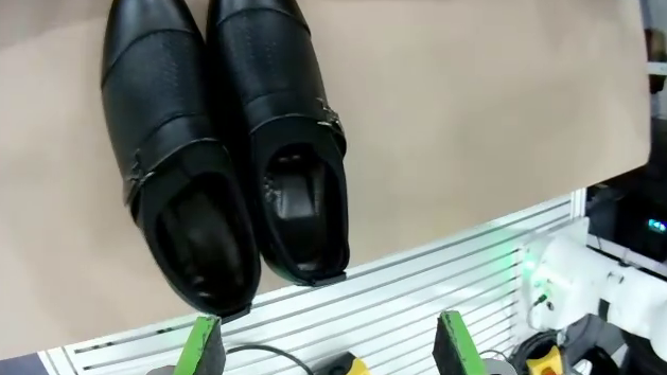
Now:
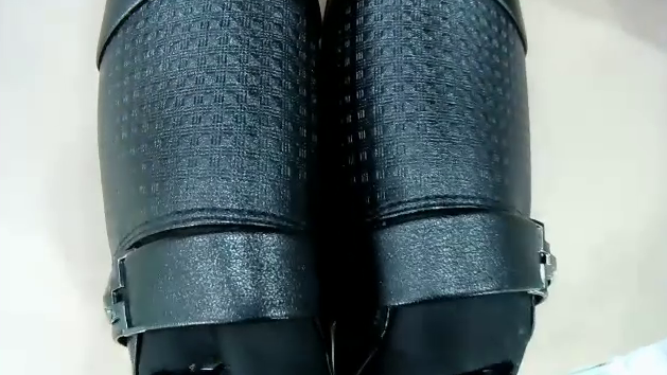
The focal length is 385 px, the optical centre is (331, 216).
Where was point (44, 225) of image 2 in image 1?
[62, 194]
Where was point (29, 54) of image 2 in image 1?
[44, 92]
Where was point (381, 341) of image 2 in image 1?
[246, 150]
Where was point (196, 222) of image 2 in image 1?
[164, 122]
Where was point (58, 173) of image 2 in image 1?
[71, 157]
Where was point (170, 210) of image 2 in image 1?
[152, 122]
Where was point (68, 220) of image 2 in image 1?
[79, 186]
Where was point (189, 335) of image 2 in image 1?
[168, 163]
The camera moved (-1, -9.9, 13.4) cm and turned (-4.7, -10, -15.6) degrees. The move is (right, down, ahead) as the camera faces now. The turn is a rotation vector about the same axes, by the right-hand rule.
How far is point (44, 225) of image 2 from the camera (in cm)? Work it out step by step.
Same point in image 1: (62, 194)
Lens distortion: too large to triangulate
Estimated depth ≈ 16.1 cm
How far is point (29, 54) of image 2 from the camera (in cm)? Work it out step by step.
Same point in image 1: (44, 92)
Lens distortion: too large to triangulate
Estimated depth ≈ 12.9 cm
